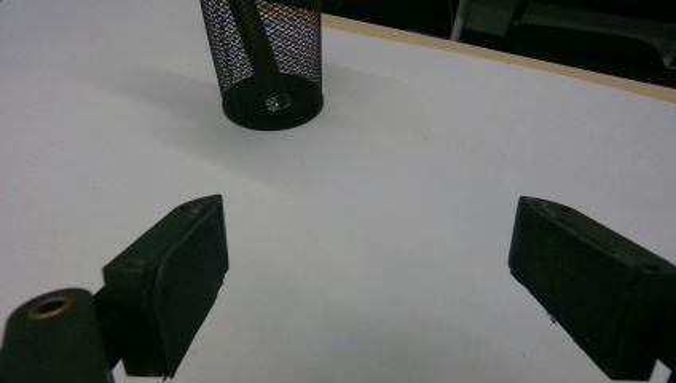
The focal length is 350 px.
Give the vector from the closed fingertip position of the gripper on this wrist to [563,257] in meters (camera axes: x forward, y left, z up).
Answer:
(-0.040, -0.039, -0.008)

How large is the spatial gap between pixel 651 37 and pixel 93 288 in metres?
1.588

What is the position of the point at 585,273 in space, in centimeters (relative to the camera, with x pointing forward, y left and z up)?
(6.7, -4.8, -1.6)

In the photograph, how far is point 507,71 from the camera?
34.1 centimetres

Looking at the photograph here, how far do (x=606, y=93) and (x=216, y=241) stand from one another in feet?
1.237

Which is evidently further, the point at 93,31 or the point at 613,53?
the point at 613,53

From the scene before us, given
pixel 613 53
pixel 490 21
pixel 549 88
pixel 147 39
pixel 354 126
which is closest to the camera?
pixel 354 126

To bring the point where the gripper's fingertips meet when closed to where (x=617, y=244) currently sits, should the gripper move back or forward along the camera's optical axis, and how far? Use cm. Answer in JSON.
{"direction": "back", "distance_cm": 4.9}

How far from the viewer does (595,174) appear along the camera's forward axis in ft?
0.778

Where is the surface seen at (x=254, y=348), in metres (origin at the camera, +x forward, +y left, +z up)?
(0.148, 0.036, -0.068)

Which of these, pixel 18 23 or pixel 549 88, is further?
pixel 18 23

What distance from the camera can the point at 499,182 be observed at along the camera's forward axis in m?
0.228

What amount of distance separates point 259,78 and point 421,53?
0.688 feet

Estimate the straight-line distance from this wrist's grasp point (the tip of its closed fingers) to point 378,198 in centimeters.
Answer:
10.3

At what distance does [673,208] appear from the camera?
21.6 centimetres

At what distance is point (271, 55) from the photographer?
0.725 feet

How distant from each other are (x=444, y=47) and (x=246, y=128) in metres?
0.301

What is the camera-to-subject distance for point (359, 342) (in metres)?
0.152

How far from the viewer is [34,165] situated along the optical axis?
227 millimetres

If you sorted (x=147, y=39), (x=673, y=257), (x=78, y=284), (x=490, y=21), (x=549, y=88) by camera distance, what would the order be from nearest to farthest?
(x=78, y=284) < (x=673, y=257) < (x=549, y=88) < (x=147, y=39) < (x=490, y=21)

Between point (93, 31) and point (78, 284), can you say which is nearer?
point (78, 284)

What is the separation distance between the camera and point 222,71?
239 millimetres

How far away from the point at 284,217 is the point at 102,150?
0.145 metres

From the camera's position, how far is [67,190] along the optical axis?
0.212 m

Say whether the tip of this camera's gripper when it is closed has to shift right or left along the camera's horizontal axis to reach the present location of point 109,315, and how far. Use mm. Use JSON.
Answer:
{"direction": "left", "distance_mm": 48}

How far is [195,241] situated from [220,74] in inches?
7.90

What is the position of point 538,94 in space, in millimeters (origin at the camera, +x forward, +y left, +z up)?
(311, -181, 87)
